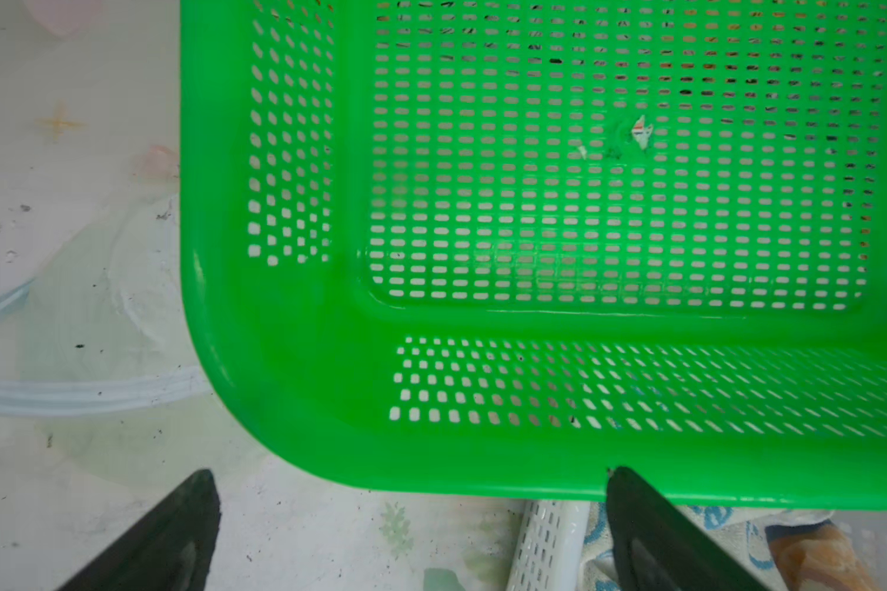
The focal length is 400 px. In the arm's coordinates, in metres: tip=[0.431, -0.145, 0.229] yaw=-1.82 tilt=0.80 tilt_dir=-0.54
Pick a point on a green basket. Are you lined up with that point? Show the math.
Green basket: pixel (588, 189)
Spot straight below the gripper: (372, 465)
Error right in the picture ≈ 0.119 m
Error up in the picture ≈ 0.123 m
Picture right, in the arm's axes = (cos(yaw), sin(yaw)) = (cos(-1.82), sin(-1.82)) = (-0.247, -0.969)
Picture up, in the arm's axes = (-sin(yaw), cos(yaw)) = (0.969, -0.247)
Move = error right × picture right + error up × picture up = 0.119 × (-0.247, -0.969) + 0.123 × (0.969, -0.247) = (0.090, -0.146) m
New position = tip + move = (0.431, -0.145) + (0.090, -0.146) = (0.521, -0.291) m
Distance to move = √(0.090² + (-0.146)²) = 0.172 m
Lined up (within 0.02 m)? 0.172 ≥ 0.02, so no
